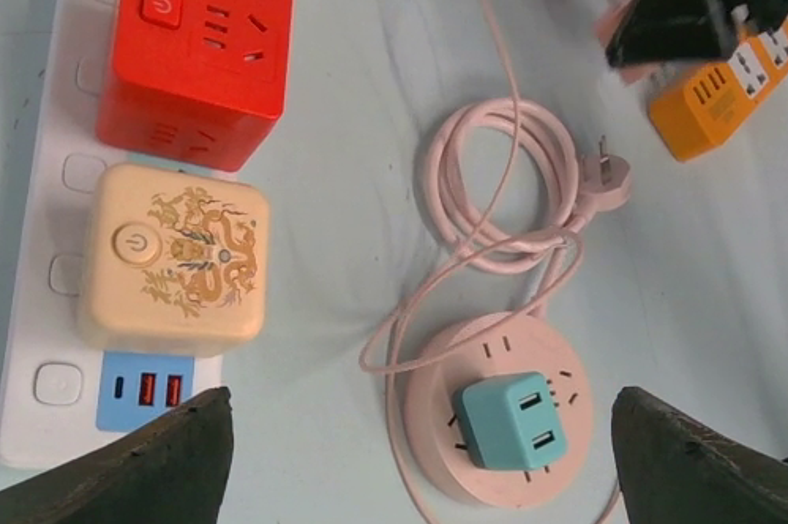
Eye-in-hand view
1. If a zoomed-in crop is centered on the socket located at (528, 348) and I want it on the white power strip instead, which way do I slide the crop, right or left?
left
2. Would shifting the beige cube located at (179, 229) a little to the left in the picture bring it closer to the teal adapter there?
no
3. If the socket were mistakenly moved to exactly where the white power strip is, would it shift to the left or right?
left
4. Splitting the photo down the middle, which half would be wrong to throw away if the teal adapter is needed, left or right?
right
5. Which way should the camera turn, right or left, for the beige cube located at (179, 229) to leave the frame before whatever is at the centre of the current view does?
right
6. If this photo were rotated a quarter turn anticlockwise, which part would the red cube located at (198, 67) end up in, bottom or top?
bottom
